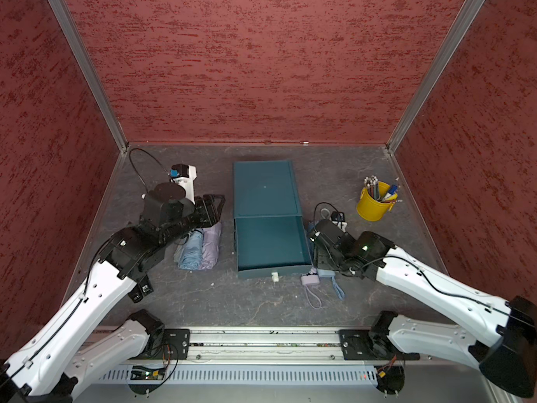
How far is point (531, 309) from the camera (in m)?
0.42
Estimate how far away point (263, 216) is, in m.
0.76
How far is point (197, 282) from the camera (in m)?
0.86
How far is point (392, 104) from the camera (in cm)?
111.2
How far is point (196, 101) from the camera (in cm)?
109.5
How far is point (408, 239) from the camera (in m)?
0.96
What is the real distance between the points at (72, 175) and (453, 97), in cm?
125.9
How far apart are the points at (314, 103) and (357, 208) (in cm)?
43.1
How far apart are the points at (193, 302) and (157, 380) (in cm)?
19.7
